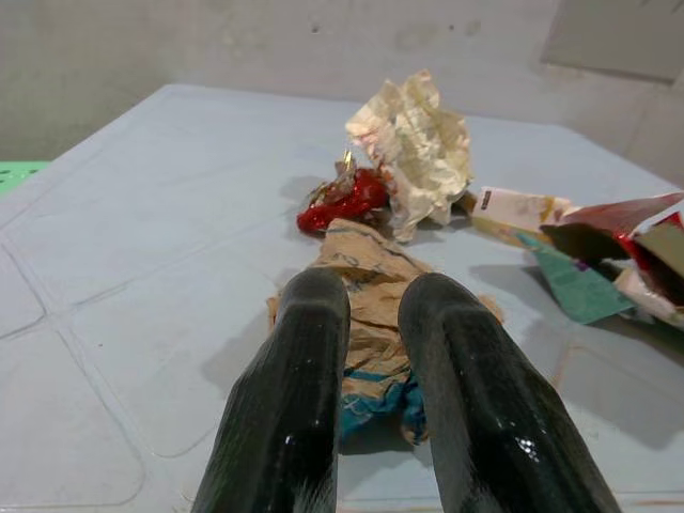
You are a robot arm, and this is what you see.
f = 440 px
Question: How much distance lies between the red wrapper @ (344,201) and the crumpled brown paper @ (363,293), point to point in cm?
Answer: The distance is about 12.8 centimeters.

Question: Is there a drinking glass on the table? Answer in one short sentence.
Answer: No, there is no drinking glass on the table.

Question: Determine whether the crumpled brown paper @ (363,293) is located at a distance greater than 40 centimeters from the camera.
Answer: no

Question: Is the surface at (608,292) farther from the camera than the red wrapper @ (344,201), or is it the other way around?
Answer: The farther one is the red wrapper @ (344,201).

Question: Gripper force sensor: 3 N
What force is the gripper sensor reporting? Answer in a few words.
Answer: 3 N

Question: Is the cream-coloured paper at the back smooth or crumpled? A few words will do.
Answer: It is crumpled up

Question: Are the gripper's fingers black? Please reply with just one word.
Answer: Yes

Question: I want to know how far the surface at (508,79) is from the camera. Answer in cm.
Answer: About 85.7 centimeters.

